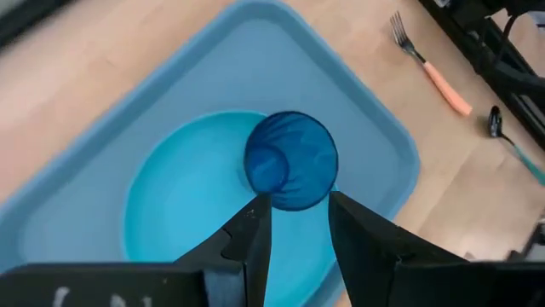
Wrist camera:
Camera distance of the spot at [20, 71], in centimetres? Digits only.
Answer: 29.9
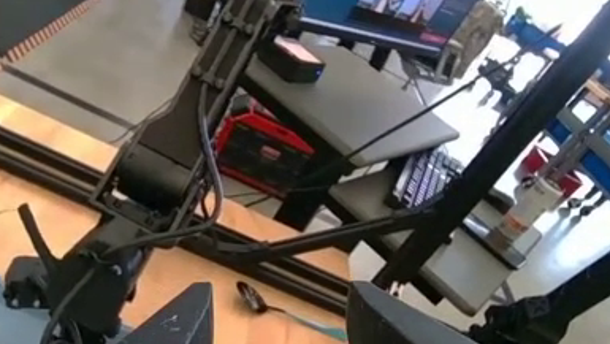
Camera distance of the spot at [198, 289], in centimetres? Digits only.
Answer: 9.5
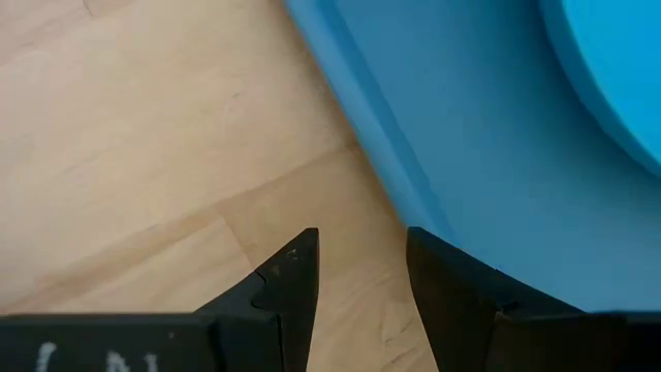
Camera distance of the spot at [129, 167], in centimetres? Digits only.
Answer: 12.9
